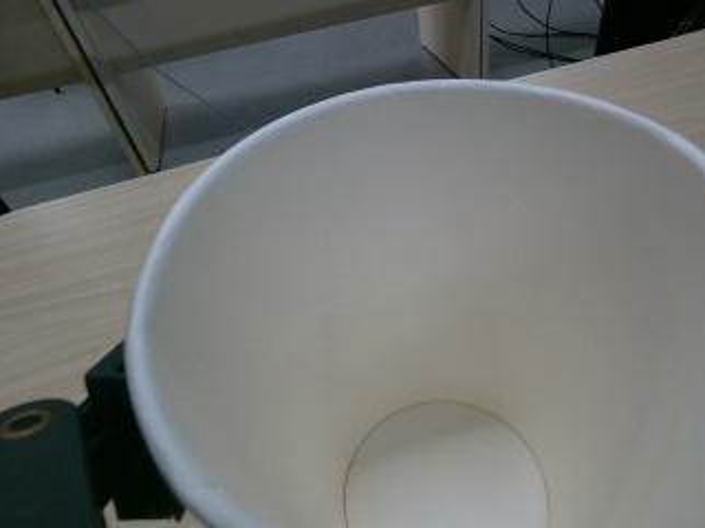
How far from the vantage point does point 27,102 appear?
214.6 cm

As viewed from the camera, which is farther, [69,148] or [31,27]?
[69,148]

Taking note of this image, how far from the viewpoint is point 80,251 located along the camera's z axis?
0.851ft

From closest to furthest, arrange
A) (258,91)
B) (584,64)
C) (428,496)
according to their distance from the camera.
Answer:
(428,496) < (584,64) < (258,91)

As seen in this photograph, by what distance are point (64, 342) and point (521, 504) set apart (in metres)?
0.191

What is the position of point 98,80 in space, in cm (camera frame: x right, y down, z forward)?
(-69.9, -50.9, 138.1)

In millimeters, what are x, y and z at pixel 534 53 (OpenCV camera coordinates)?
(677, -783, 1718)

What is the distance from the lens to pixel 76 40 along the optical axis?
1330 millimetres

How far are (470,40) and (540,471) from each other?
1.744 meters

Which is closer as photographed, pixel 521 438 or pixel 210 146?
pixel 521 438

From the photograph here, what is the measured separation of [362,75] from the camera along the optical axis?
1.954 metres

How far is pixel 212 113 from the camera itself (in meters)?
1.864

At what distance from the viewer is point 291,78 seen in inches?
79.26

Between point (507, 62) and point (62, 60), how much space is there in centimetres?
141.2

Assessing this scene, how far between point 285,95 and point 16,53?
846 millimetres

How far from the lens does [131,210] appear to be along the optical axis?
0.283m

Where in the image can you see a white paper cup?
(457, 331)

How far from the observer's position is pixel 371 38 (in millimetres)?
2234
